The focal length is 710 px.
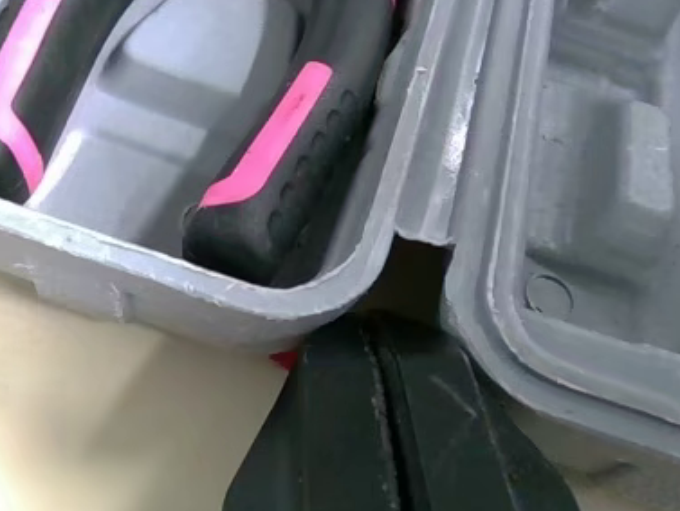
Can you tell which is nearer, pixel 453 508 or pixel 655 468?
pixel 453 508

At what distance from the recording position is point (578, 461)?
0.286ft

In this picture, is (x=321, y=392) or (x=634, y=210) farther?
(x=634, y=210)

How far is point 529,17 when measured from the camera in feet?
0.357

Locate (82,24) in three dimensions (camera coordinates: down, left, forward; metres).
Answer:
(-0.032, 0.036, 0.098)

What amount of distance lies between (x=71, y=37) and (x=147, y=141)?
1.7 cm

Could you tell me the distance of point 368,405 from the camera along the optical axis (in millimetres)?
70

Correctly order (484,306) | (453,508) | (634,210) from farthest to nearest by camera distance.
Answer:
(634,210) > (484,306) > (453,508)

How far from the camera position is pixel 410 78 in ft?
0.311

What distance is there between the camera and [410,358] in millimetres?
76

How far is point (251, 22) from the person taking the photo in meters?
0.113

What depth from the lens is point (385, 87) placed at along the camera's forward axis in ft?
0.330

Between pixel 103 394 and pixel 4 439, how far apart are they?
0.014m

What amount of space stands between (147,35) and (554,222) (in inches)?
2.71

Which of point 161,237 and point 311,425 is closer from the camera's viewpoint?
point 311,425

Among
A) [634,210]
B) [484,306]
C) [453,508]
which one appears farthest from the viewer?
[634,210]

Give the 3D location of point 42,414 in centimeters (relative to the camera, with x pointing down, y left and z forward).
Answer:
(2.1, 3.9, 9.2)

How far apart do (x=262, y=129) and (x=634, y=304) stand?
0.063 meters

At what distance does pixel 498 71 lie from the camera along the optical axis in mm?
101

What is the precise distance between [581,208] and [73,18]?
8.1cm

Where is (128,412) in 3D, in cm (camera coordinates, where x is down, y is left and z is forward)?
(2.1, 2.8, 9.3)

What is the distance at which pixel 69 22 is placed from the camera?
96 millimetres
